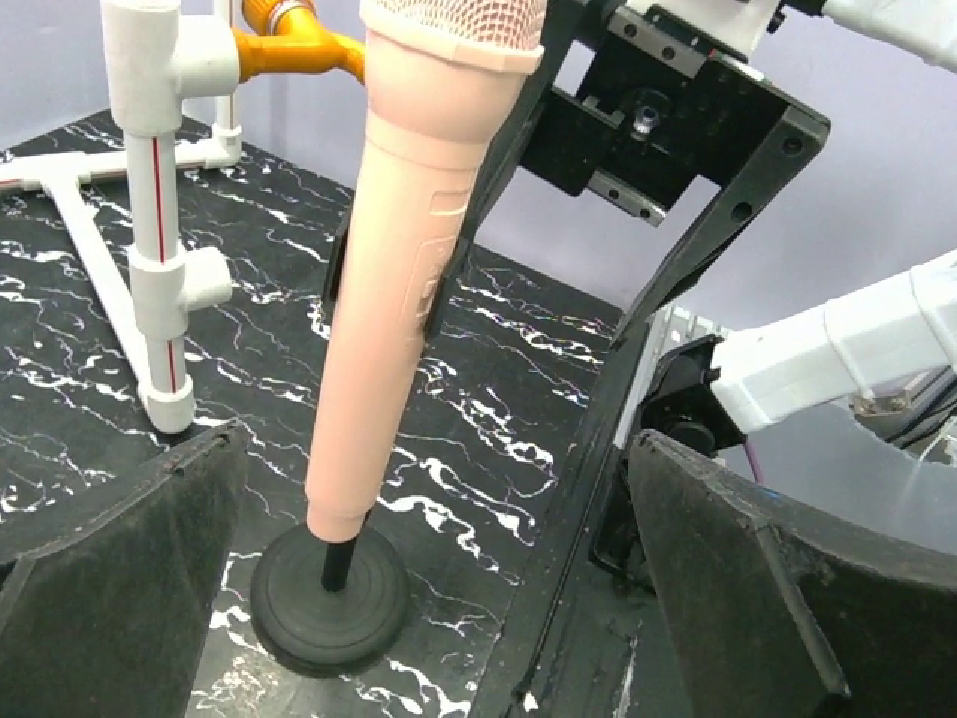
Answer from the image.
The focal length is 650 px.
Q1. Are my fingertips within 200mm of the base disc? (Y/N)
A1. N.

